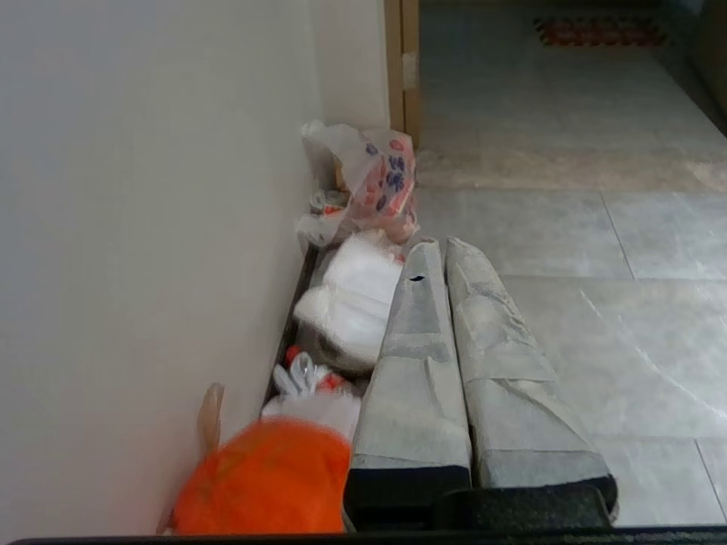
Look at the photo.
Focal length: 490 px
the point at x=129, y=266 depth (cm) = 51
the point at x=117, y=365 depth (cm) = 49
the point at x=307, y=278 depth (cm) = 119
